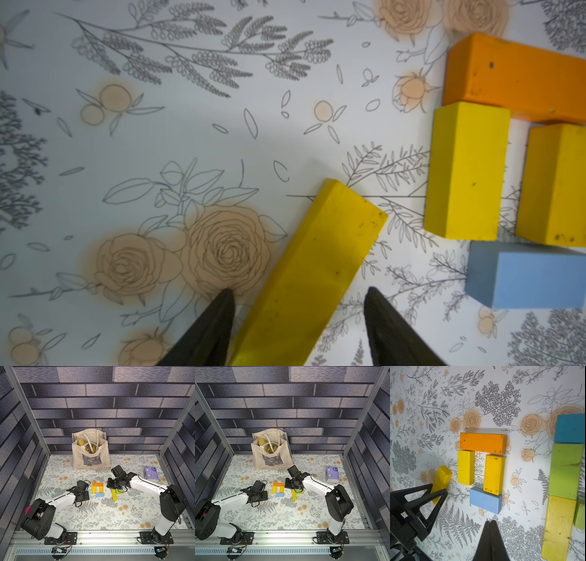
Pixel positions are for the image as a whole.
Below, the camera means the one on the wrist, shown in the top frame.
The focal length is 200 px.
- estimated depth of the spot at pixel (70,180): 0.08 meters
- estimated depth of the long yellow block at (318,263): 0.09 meters
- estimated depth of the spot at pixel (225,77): 0.09 meters
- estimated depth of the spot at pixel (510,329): 0.12 meters
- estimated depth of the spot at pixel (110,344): 0.09 meters
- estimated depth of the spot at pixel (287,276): 0.09 meters
